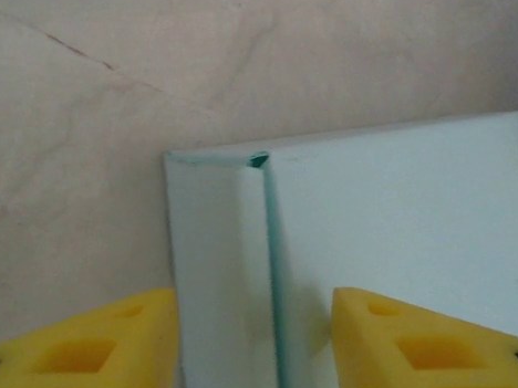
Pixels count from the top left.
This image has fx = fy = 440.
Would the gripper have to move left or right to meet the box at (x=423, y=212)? Right
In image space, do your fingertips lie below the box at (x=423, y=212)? Yes
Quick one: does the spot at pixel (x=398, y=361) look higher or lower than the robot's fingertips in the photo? Lower
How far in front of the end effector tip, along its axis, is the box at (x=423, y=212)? 1.4 inches
